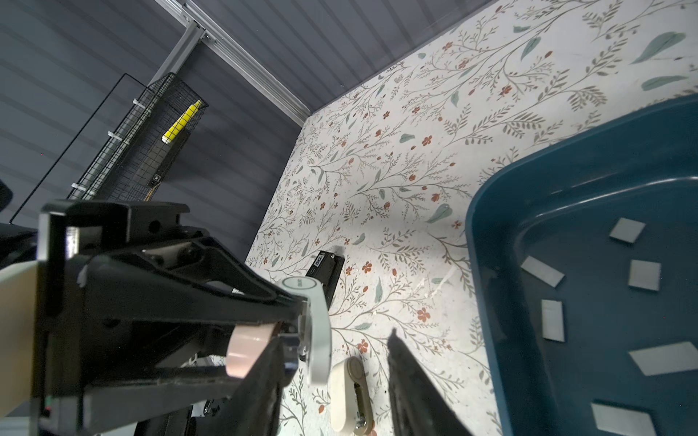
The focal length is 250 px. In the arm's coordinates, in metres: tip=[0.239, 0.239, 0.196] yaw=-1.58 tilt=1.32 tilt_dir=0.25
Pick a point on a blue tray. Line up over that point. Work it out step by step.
Blue tray: pixel (546, 209)
Where the gripper would land: (336, 352)
Gap right in the image ≈ 0.097 m
Gap up in the image ≈ 0.120 m
Image right, in the arm's axes = (cos(yaw), sin(yaw)) = (cos(-1.58), sin(-1.58)) = (-0.009, -1.000)
Image up, in the arm's axes = (-sin(yaw), cos(yaw)) = (1.000, -0.009)
Move = gap right × image right + gap up × image up = 0.097 × (-0.009, -1.000) + 0.120 × (1.000, -0.009) = (0.119, -0.098) m
Target = tip + move = (0.239, 0.239) + (0.119, -0.098) = (0.358, 0.141) m
Length of the move = √(0.119² + (-0.098)²) = 0.154 m
Lined up to begin with (within 0.02 m)? 0.154 ≥ 0.02, so no
